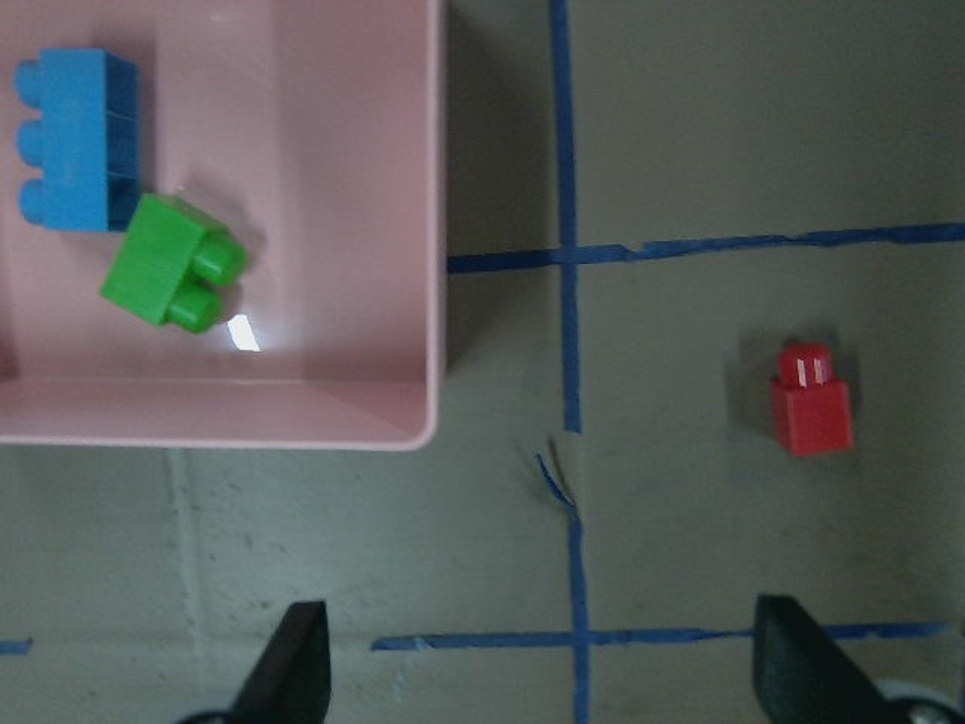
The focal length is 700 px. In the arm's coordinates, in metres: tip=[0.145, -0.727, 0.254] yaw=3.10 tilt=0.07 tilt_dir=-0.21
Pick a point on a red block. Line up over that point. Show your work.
Red block: pixel (808, 398)
Going straight down, the gripper lands at: (537, 415)
Gap right in the image ≈ 0.145 m
Gap up in the image ≈ 0.013 m
Image right, in the arm's axes = (cos(yaw), sin(yaw)) = (cos(3.10), sin(3.10)) = (-0.999, 0.042)
Image up, in the arm's axes = (-sin(yaw), cos(yaw)) = (-0.042, -0.999)
Move = gap right * image right + gap up * image up = 0.145 * (-0.999, 0.042) + 0.013 * (-0.042, -0.999) = (-0.145, -0.007) m
Target = tip + move = (0.145, -0.727) + (-0.145, -0.007) = (0.000, -0.734) m
Length of the move = sqrt((-0.145)^2 + (-0.007)^2) = 0.145 m
Lined up before the move (within 0.02 m)? 0.145 >= 0.02, so no
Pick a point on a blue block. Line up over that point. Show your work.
Blue block: pixel (82, 142)
Going straight down, the gripper lands at: (537, 415)
Gap right in the image ≈ -0.240 m
Gap up in the image ≈ 0.156 m
Image right, in the arm's axes = (cos(yaw), sin(yaw)) = (cos(3.10), sin(3.10)) = (-0.999, 0.042)
Image up, in the arm's axes = (-sin(yaw), cos(yaw)) = (-0.042, -0.999)
Move = gap right * image right + gap up * image up = -0.240 * (-0.999, 0.042) + 0.156 * (-0.042, -0.999) = (0.233, -0.166) m
Target = tip + move = (0.145, -0.727) + (0.233, -0.166) = (0.378, -0.893) m
Length of the move = sqrt(0.233^2 + (-0.166)^2) = 0.286 m
Lined up before the move (within 0.02 m)? 0.286 >= 0.02, so no
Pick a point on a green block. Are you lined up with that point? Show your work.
Green block: pixel (175, 249)
Going straight down, the gripper lands at: (537, 415)
Gap right in the image ≈ -0.193 m
Gap up in the image ≈ 0.099 m
Image right, in the arm's axes = (cos(yaw), sin(yaw)) = (cos(3.10), sin(3.10)) = (-0.999, 0.042)
Image up, in the arm's axes = (-sin(yaw), cos(yaw)) = (-0.042, -0.999)
Move = gap right * image right + gap up * image up = -0.193 * (-0.999, 0.042) + 0.099 * (-0.042, -0.999) = (0.189, -0.107) m
Target = tip + move = (0.145, -0.727) + (0.189, -0.107) = (0.334, -0.834) m
Length of the move = sqrt(0.189^2 + (-0.107)^2) = 0.217 m
Lined up (within 0.02 m)? 0.217 >= 0.02, so no
